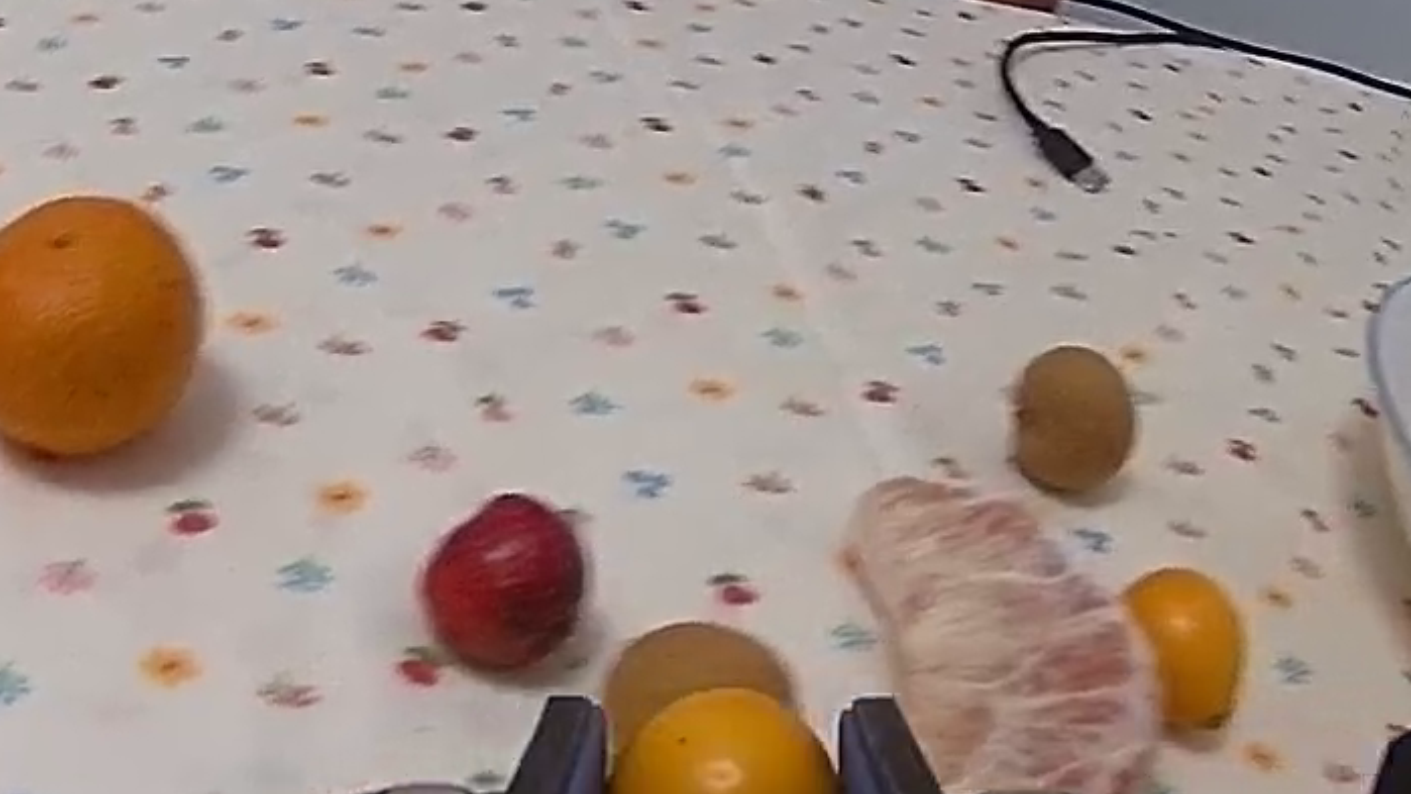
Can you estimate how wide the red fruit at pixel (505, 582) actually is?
25 millimetres
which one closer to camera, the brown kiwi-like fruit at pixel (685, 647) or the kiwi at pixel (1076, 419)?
the brown kiwi-like fruit
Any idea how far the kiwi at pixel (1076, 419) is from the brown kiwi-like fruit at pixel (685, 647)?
114 millimetres
